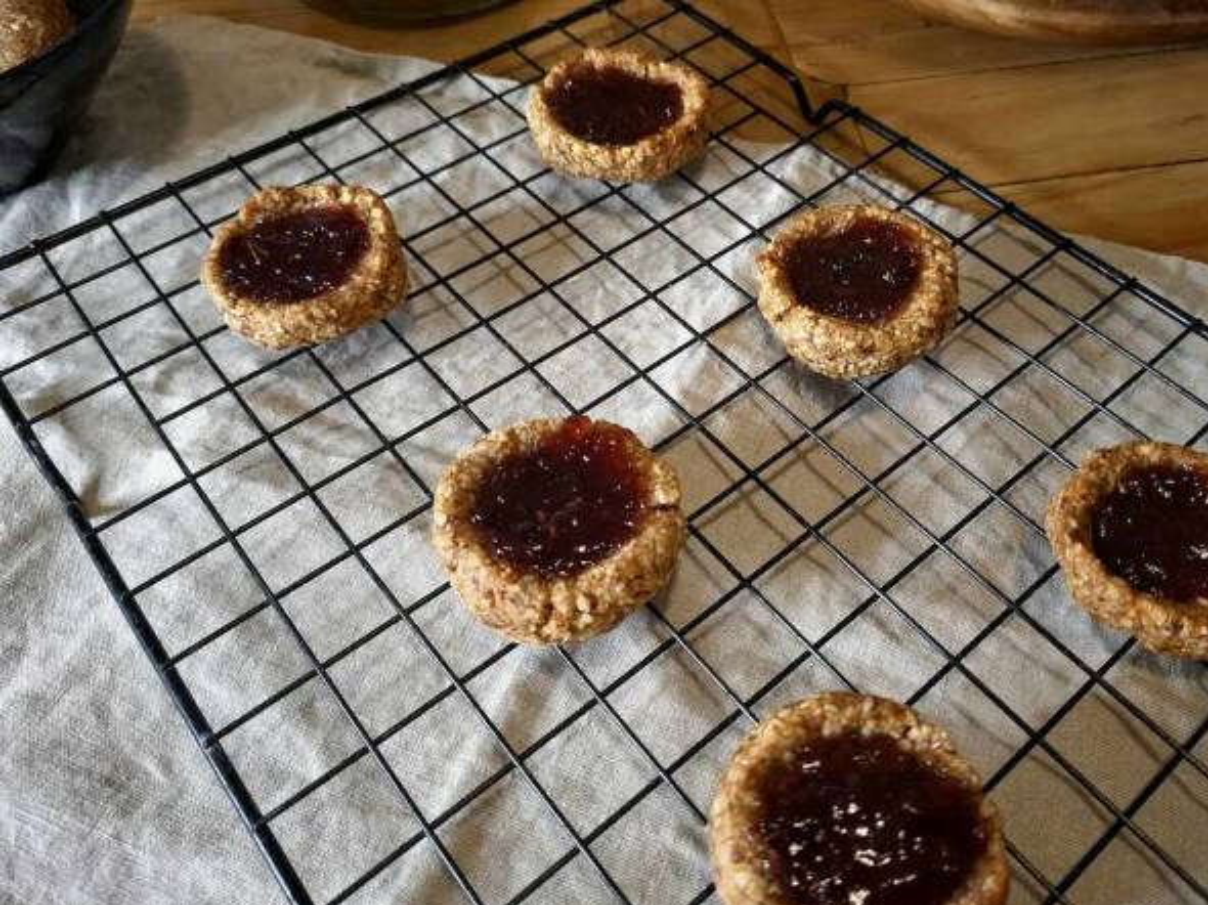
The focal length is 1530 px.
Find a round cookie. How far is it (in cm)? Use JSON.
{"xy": [557, 527], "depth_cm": 31.2}
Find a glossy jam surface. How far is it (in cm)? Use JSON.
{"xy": [1180, 533], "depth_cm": 31.6}
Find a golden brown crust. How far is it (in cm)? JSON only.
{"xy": [1155, 611], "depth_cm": 30.0}
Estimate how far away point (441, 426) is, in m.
0.35
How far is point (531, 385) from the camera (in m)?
0.36
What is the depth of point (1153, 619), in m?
0.30
